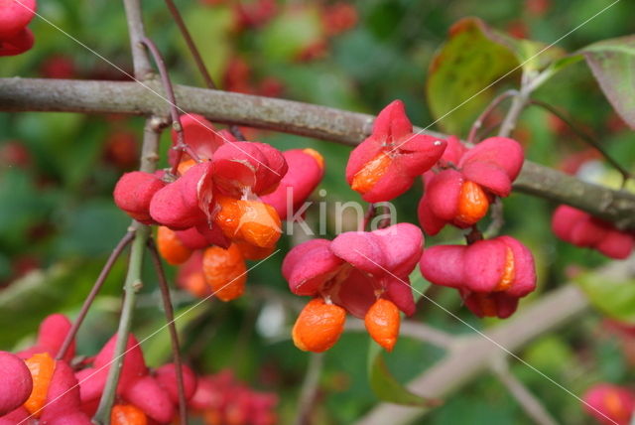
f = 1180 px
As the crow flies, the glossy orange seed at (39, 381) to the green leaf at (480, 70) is nine centimetres.
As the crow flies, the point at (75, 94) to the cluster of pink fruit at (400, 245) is four centimetres.
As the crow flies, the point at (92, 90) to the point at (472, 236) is four centimetres.
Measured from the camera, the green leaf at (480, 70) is eighteen centimetres away.
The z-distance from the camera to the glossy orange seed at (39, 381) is twelve centimetres.
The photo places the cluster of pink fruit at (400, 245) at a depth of twelve centimetres.
